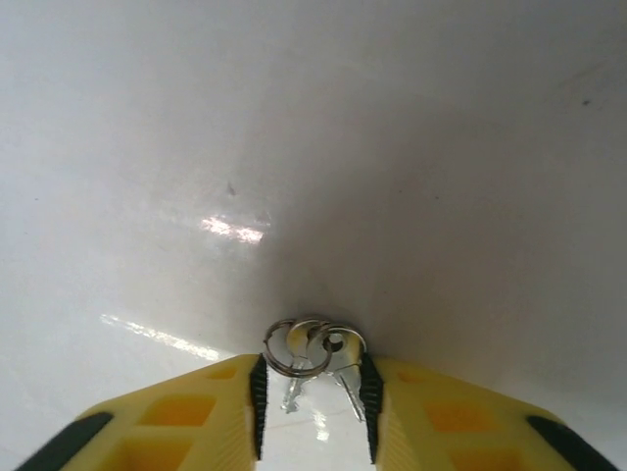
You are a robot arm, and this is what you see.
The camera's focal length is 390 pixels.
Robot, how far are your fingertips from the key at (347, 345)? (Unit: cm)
1.2 cm
